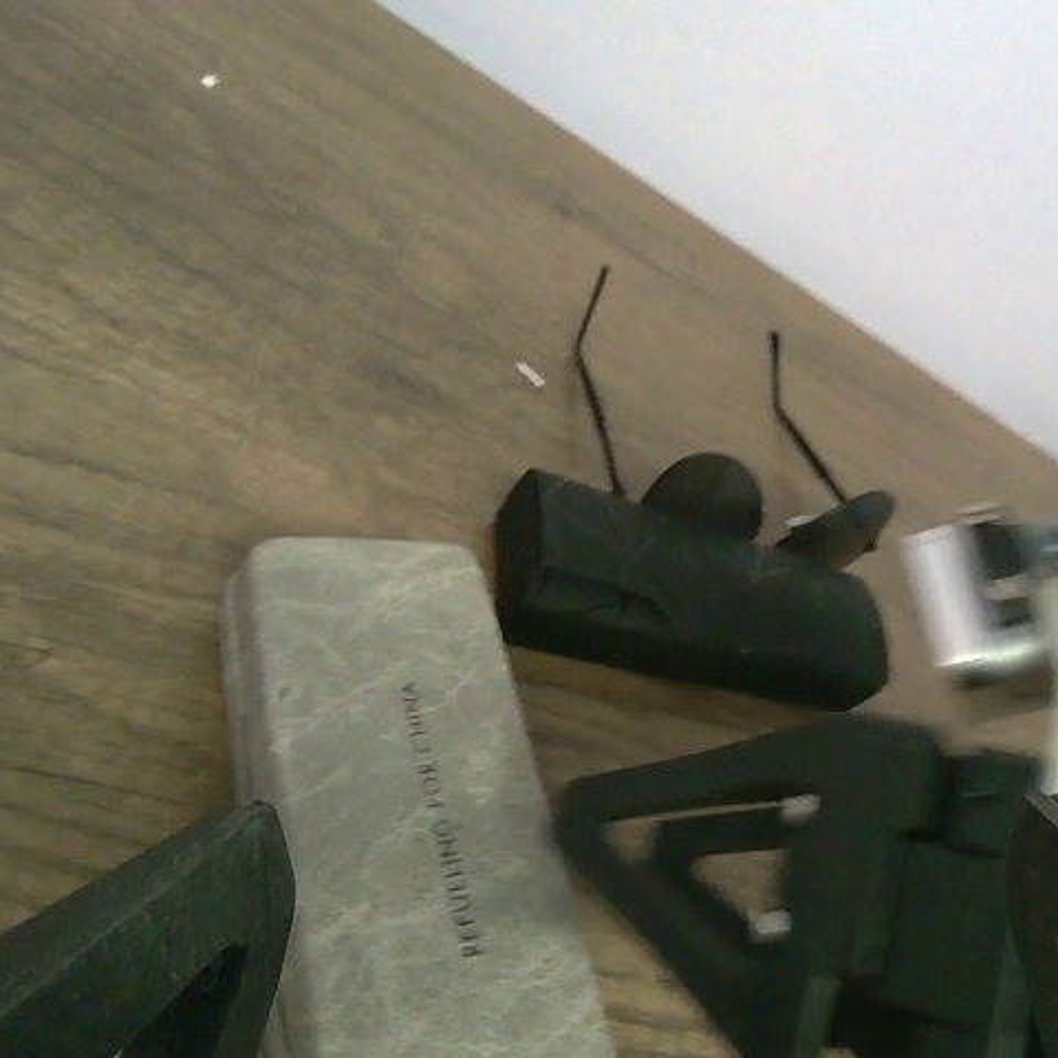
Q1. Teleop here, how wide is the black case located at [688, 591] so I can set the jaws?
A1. 0.056 m

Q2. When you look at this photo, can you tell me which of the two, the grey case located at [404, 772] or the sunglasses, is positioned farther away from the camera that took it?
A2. the sunglasses

